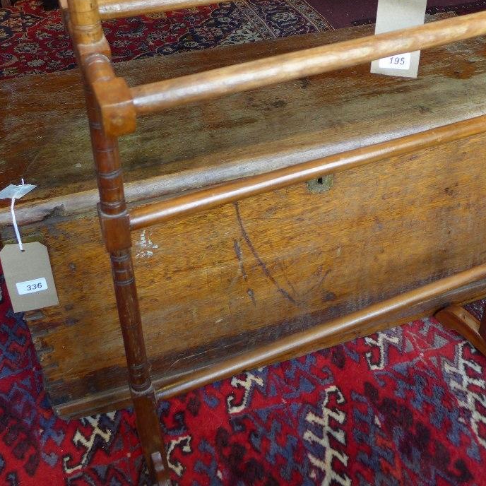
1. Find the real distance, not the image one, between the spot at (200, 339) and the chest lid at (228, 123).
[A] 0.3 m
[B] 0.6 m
A
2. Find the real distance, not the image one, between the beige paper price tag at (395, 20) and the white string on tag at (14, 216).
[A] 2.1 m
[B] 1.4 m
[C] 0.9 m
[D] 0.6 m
D
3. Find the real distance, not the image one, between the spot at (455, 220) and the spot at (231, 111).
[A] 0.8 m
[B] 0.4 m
B
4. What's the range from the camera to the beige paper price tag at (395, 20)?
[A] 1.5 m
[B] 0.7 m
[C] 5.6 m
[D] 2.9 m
A
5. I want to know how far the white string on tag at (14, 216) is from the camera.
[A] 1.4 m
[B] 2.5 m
A
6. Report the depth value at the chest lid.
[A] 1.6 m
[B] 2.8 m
A
